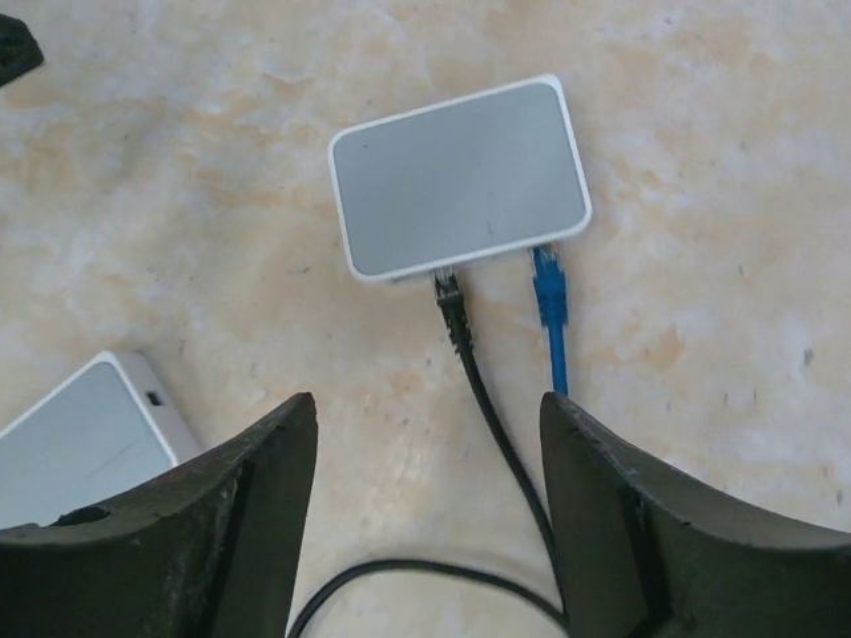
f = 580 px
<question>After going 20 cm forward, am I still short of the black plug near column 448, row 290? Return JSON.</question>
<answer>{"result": false}</answer>
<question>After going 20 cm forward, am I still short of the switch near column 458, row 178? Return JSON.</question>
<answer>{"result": false}</answer>
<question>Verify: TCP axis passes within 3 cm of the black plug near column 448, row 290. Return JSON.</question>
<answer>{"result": false}</answer>
